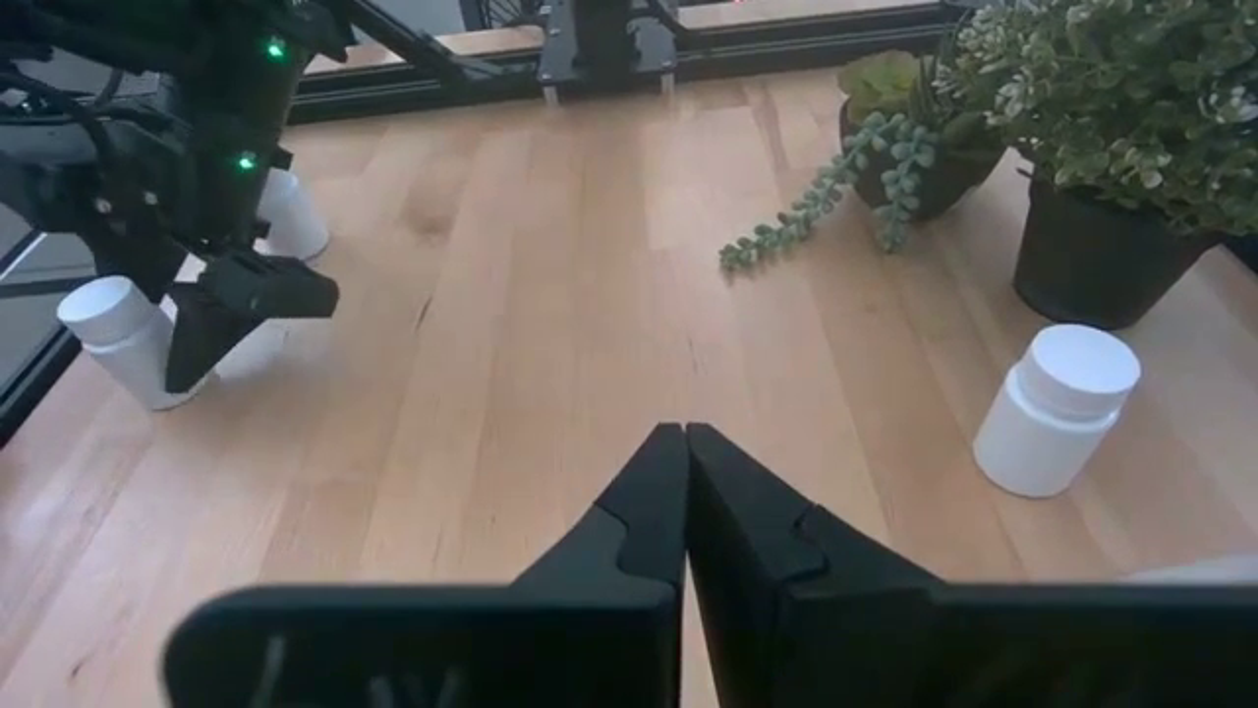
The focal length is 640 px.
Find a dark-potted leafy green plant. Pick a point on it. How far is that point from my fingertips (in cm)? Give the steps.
Where the fingertips would meet: pixel (691, 463), depth: about 10.9 cm
Dark-potted leafy green plant: pixel (918, 154), depth: about 35.5 cm
Forward = object depth - fingertip depth = 35.5 - 10.9 = 24.6 cm
Right of the fingertips: about 15.2 cm
Down from the fingertips: about -13.0 cm
Distance = sqrt(forward^2 + right^2 + down^2) = sqrt(24.6^2 + 15.2^2 + (-13.0)^2) = 31.7 cm
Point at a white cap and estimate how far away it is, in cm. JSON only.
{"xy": [1082, 366], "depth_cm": 23.6}
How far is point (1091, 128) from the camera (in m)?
0.24
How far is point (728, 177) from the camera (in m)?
0.47
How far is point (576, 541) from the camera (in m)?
0.07
